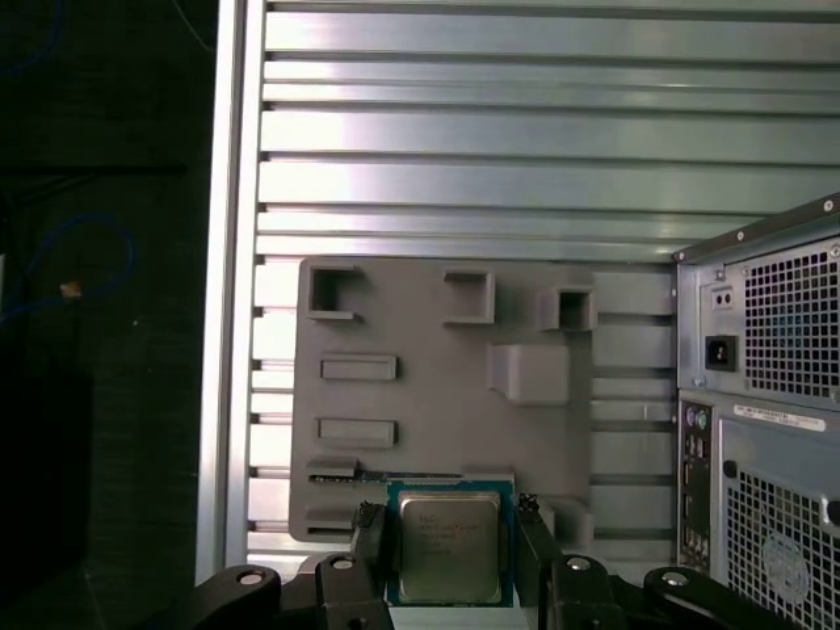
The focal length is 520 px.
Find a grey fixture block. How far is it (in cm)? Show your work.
Position in the image: (529, 373)
Opposite edges: (528, 344), (528, 404)
Span in pixels = 404 - 344 = 60 px
Actual span ~ 2.8 cm
Distance from the camera = focal length * actual span / span in pixels = 520 * 2.8 / 60 = 24.3 cm
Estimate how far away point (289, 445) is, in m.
0.386
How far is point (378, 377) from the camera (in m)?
0.372
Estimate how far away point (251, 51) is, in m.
0.400
